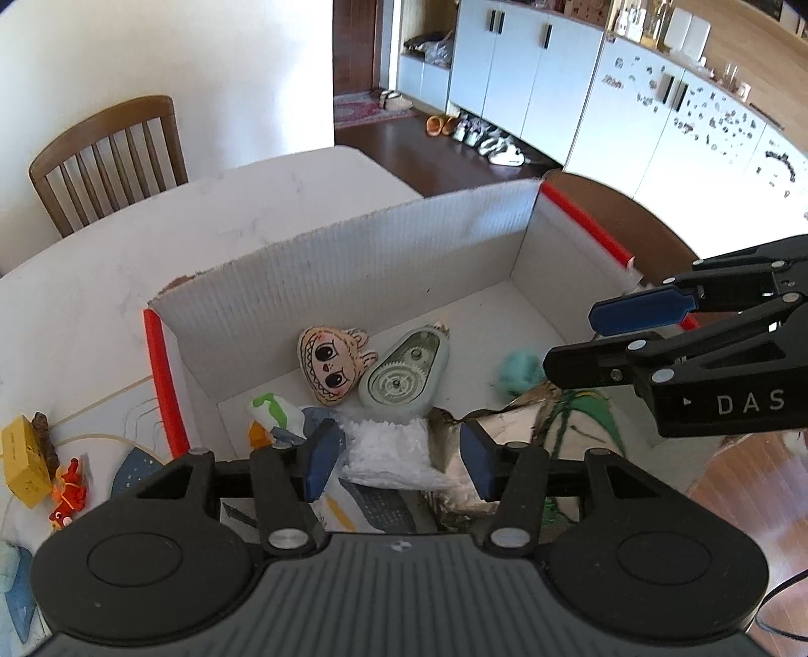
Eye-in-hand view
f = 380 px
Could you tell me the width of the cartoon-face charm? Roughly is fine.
approx. 48 millimetres
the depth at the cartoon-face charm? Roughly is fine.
approx. 241 millimetres
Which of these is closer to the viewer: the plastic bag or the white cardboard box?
the plastic bag
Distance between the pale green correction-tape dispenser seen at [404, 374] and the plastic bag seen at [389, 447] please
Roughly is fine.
approx. 64 millimetres
